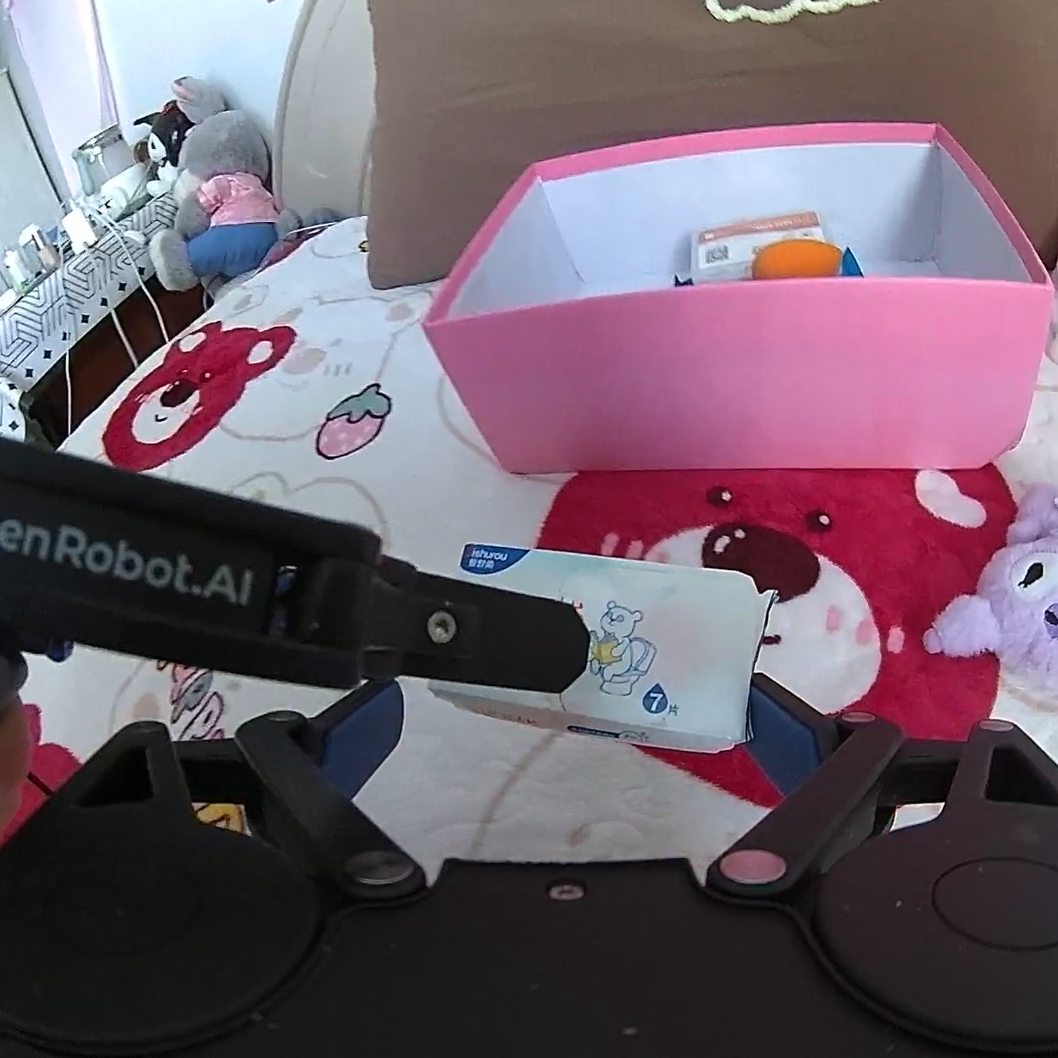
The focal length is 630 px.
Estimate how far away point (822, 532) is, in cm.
26.7
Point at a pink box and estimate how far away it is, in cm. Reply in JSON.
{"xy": [578, 360], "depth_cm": 27.3}
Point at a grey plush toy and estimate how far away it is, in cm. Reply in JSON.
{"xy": [230, 218], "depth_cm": 87.0}
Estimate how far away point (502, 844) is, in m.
0.218
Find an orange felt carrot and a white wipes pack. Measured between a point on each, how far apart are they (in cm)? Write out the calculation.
Orange felt carrot: at (790, 257), depth ≈ 29.4 cm
White wipes pack: at (678, 635), depth ≈ 13.5 cm
Offset across the image ≈ 19.6 cm
Depth offset = 29.4 - 13.5 = 15.9 cm
Total distance = √(offset across the image² + depth offset²) = √(19.6² + 15.9²) = 25.2 cm
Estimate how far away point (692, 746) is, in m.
0.131
